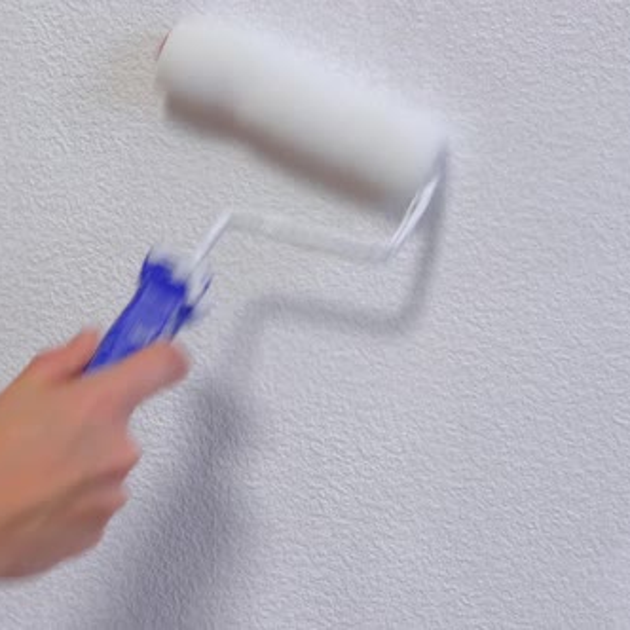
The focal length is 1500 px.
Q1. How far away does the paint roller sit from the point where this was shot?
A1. 76.8 centimetres

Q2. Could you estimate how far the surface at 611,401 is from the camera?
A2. 77.9 centimetres

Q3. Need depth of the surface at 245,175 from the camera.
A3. 78.8 centimetres

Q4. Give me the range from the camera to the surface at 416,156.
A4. 75.1 centimetres

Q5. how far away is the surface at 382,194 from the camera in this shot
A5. 76.9 centimetres

